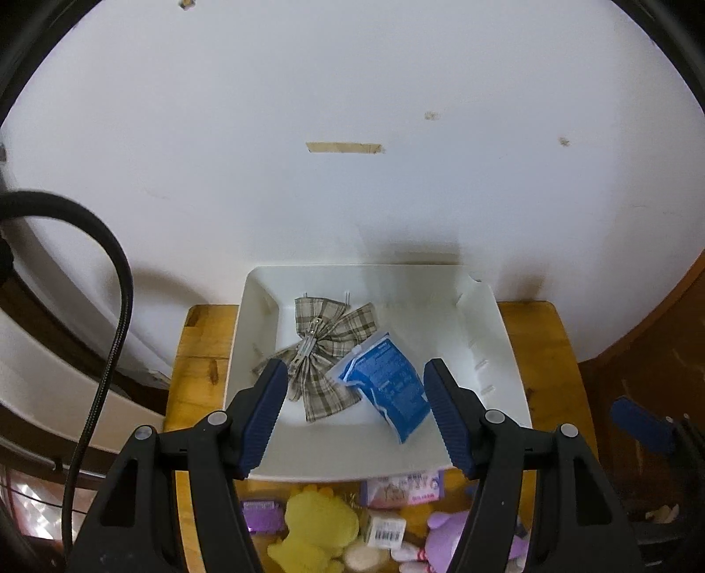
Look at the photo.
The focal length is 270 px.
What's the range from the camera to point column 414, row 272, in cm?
Approximately 30.0 cm.
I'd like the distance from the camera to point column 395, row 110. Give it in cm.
Close to 15.9 cm.
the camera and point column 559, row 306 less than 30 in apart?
Yes
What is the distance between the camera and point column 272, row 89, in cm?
Roughly 14.1 cm from the viewpoint.
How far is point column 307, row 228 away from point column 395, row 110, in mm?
Straight line: 133 mm.
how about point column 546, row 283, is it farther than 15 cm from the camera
Yes
